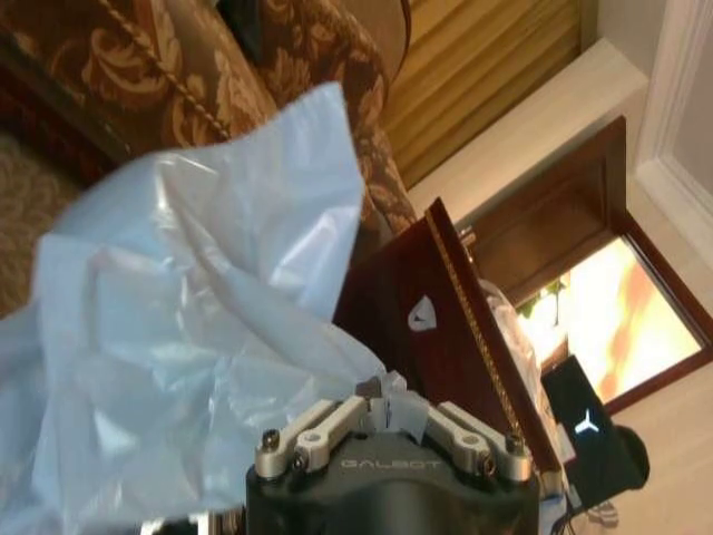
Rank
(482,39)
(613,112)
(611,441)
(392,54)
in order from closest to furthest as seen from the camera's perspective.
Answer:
(611,441), (392,54), (613,112), (482,39)

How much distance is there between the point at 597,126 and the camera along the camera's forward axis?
2577 mm

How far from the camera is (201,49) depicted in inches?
33.02

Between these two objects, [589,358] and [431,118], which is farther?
[431,118]

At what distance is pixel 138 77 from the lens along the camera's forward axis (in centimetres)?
73.6

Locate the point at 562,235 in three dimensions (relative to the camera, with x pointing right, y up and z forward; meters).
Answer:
(1.572, 0.205, 2.839)

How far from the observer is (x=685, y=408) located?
229.0 cm

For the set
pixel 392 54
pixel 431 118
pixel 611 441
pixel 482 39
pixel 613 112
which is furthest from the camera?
pixel 431 118

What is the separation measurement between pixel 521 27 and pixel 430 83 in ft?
2.58

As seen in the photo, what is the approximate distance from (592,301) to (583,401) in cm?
188.0

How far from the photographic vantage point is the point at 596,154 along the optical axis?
2.46m

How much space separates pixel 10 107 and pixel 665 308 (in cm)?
350.4

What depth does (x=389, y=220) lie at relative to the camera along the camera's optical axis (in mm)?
1575

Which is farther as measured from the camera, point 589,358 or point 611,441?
point 589,358

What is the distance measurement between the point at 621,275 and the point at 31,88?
3.44 meters

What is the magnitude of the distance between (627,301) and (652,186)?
2.429ft

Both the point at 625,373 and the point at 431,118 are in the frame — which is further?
the point at 431,118

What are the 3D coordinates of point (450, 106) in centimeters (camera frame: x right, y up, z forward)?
(79.9, 110.8, 326.4)

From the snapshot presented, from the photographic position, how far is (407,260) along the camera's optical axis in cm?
82.9

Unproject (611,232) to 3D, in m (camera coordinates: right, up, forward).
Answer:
(1.998, 0.229, 2.892)

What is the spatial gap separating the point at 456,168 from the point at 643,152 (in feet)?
4.78

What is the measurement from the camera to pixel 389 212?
1.60 meters

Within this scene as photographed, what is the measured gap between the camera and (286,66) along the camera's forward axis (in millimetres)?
1454
